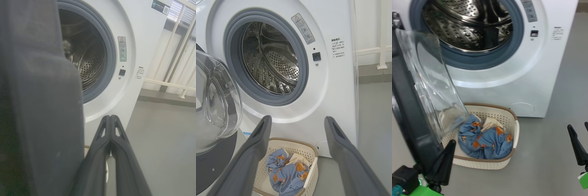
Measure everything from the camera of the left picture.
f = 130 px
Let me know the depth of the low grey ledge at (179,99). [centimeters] approx. 136.1 cm
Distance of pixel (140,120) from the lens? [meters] approx. 1.074 m
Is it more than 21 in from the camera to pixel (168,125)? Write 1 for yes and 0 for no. 1
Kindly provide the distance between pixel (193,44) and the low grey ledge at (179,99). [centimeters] approx. 57.4 cm
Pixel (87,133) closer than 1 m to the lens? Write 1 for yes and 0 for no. 1
